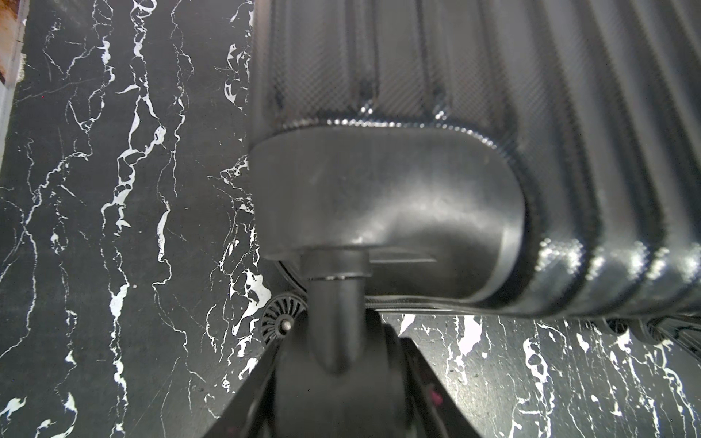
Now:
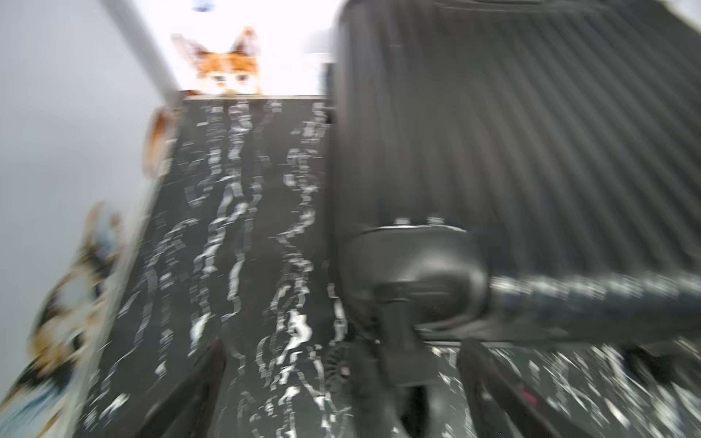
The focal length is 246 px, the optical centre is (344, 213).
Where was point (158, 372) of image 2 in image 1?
[67, 363]
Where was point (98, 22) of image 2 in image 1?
out of view
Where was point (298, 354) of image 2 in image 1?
[256, 321]
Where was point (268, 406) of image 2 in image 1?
[225, 383]
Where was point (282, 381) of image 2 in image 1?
[239, 354]
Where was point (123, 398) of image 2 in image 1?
[21, 399]
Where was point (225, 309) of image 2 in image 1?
[153, 276]
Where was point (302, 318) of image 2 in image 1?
[259, 278]
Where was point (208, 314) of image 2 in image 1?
[127, 286]
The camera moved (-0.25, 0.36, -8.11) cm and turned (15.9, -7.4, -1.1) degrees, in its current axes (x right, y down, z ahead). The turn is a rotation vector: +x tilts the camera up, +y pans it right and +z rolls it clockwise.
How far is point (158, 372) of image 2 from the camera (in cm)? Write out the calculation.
Same point in image 1: (67, 363)
Lens distortion: small, but non-square pixels can throw off triangulation
Estimated depth ≈ 28.2 cm
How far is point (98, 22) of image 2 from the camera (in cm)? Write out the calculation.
Same point in image 1: out of view, so can't triangulate
Estimated depth ≈ 35.5 cm
